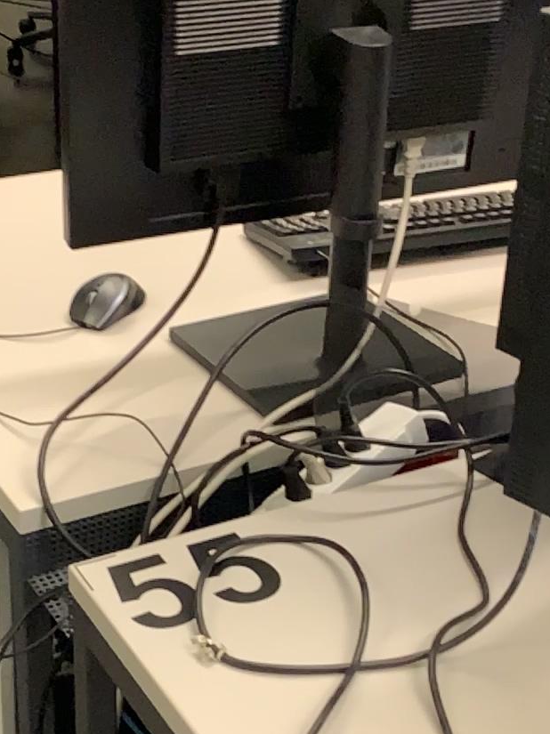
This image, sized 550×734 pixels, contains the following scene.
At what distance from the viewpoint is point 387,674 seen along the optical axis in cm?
110

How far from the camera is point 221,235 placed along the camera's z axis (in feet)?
6.15

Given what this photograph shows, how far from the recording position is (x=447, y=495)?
1332 mm

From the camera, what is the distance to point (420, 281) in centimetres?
178

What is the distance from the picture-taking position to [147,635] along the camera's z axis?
1.12 metres

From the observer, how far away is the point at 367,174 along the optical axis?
1.42m

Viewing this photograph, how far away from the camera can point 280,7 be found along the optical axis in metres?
1.41

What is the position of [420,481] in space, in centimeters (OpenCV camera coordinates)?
(14, 11, 136)

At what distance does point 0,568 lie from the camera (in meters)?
1.49

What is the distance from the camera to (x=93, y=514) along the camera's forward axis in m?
1.31
